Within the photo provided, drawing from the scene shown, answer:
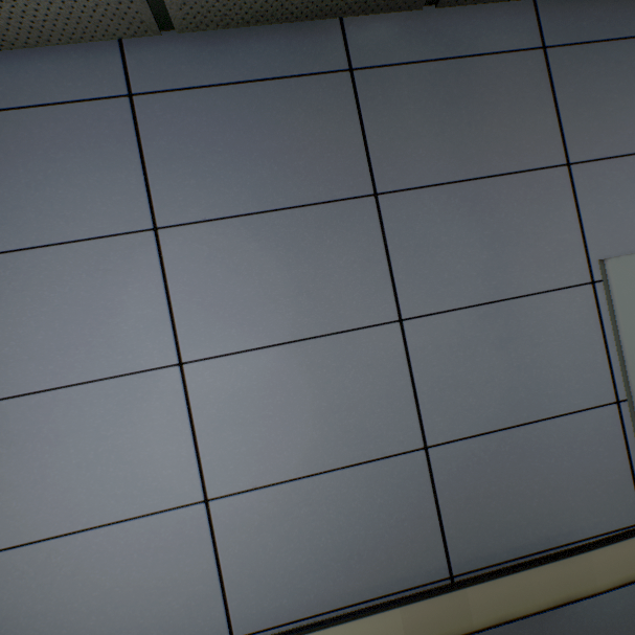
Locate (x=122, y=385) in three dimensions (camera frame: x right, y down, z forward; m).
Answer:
(-0.67, 0.23, 1.17)

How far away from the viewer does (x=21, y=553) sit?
1133mm

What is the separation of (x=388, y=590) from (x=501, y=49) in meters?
2.13

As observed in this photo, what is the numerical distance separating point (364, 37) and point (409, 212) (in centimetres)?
70

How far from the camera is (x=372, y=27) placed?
4.20ft

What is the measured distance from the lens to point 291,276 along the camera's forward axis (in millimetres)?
1231

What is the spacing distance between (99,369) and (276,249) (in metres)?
0.74

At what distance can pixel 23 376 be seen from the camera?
1146 mm

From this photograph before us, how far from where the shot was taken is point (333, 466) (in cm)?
123

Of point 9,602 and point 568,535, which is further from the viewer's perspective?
point 568,535

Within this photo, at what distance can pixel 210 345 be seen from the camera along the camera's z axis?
3.94 ft

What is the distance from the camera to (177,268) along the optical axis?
120cm

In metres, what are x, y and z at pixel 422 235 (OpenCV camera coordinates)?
(0.40, -0.31, 1.28)

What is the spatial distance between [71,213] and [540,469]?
197cm

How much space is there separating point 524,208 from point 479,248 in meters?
0.25

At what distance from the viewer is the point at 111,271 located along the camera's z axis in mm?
1178

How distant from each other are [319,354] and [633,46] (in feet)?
6.04

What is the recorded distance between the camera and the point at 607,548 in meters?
1.25

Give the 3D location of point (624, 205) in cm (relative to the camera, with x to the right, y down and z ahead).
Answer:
(126, -46, 135)

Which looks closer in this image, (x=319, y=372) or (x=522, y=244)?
(x=319, y=372)
